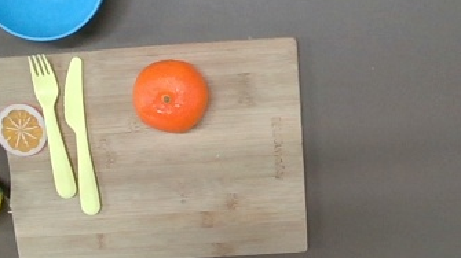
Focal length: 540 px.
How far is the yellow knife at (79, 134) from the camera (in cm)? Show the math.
Real span ≈ 16.6 cm
Edge pixels: (70, 64), (90, 214)
Apparent span = √((90 - 70)² + (214 - 64)²) = 151 px
Depth = focal length × real span / apparent span = 540 × 16.6 / 151 = 59.4 cm
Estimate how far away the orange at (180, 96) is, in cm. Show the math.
Real span ≈ 7.3 cm
Edge pixels: (134, 96), (208, 96)
Apparent span = 208 - 134 = 74 px
Depth = focal length × real span / apparent span = 540 × 7.3 / 74 = 53.3 cm
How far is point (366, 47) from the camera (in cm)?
57.1
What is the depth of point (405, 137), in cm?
58.5
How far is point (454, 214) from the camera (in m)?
0.598
